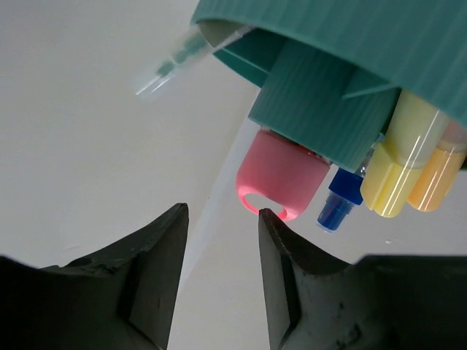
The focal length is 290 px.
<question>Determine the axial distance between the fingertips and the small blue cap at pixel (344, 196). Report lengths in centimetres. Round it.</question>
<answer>Approx. 2 centimetres.</answer>
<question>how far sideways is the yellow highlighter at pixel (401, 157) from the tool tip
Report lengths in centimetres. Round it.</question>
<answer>8 centimetres right.</answer>
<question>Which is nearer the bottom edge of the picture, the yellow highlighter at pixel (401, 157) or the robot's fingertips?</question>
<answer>The robot's fingertips.</answer>
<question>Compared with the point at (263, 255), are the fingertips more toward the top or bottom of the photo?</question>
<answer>Top.</answer>
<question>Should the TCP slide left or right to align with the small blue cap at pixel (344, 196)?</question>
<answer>Right.</answer>
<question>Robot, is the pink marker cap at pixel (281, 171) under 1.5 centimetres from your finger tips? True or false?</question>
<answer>False.</answer>
